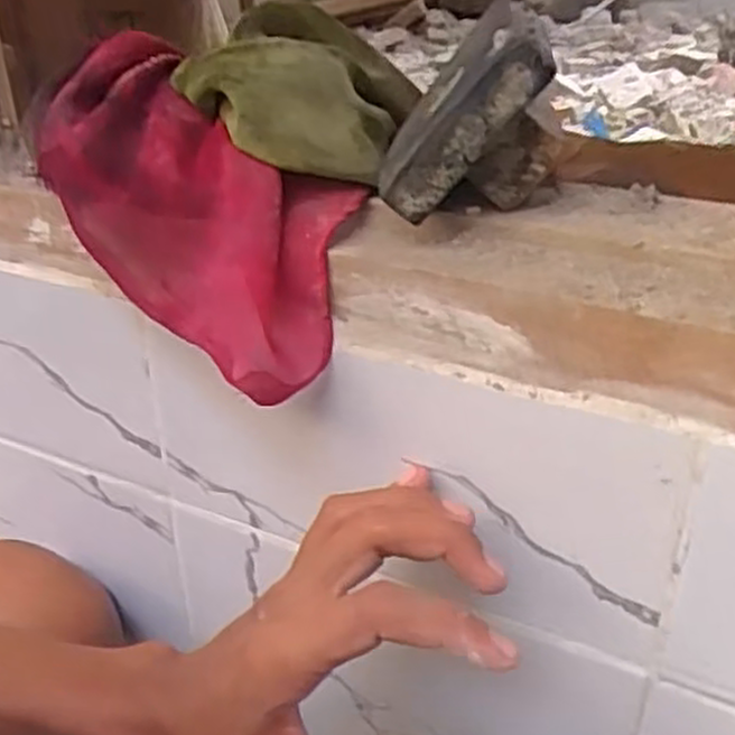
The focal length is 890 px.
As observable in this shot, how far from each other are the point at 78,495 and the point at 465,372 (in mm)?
281

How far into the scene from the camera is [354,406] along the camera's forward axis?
1.262ft

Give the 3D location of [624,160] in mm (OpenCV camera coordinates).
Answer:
(112, -90, 396)

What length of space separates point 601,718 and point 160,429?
0.825ft

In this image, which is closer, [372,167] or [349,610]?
[349,610]

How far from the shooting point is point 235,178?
0.373m

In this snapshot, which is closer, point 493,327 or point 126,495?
point 493,327

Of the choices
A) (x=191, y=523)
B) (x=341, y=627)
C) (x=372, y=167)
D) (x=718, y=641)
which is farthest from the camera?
(x=191, y=523)

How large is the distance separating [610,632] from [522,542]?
0.169 ft

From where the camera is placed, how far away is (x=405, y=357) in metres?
0.356

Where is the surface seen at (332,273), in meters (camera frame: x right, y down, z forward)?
(-0.014, -0.037, 0.357)

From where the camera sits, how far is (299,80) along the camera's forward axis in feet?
1.198

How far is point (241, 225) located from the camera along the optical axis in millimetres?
372

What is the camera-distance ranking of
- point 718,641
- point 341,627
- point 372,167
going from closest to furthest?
point 341,627 → point 718,641 → point 372,167

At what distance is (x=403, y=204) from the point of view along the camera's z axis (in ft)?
1.116

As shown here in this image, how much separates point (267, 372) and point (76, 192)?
125mm

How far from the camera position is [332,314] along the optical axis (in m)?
0.364

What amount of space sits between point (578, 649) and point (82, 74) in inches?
13.66

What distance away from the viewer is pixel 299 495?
1.379 ft

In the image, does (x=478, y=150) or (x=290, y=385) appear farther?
(x=290, y=385)

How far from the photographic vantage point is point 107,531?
1.702ft

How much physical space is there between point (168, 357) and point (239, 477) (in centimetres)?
6.8

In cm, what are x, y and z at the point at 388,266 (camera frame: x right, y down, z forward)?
(0.8, -3.9, 34.6)
